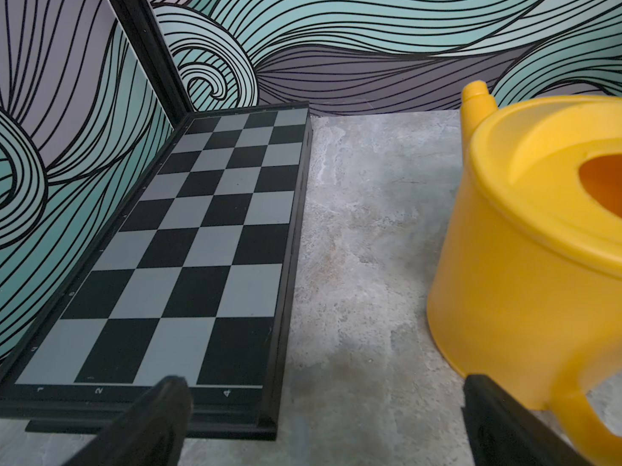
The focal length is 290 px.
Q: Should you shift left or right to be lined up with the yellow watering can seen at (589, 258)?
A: Should be right.
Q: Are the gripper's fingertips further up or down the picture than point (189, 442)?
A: In the picture, the gripper's fingertips appear further up.
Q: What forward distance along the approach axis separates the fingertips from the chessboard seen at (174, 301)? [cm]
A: 8.0 cm.
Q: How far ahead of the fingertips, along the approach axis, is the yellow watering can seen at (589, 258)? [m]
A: 0.006 m in the pointing direction.
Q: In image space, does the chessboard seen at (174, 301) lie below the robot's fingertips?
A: No.
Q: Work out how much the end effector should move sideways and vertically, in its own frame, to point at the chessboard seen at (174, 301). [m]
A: Aligning the claw with the chessboard seen at (174, 301) in the gripper's own frame takes 0.095 m to the left and 0.033 m down.
